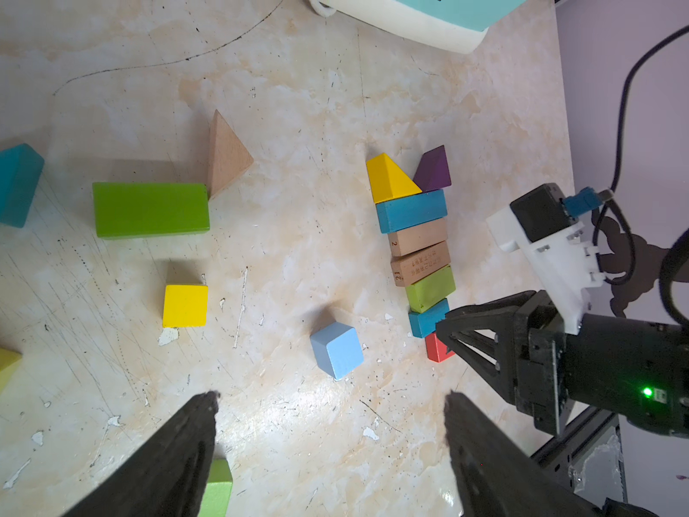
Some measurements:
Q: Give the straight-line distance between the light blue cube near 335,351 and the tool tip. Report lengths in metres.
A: 0.138m.
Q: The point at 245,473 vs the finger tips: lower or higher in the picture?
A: Lower.
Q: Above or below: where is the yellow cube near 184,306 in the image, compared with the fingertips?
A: Above.
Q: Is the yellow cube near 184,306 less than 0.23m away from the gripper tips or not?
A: Yes.
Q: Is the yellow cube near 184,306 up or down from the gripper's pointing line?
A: Down.
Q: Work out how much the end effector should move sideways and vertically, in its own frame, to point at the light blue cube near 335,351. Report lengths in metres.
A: Right 0.009m, then down 0.085m.
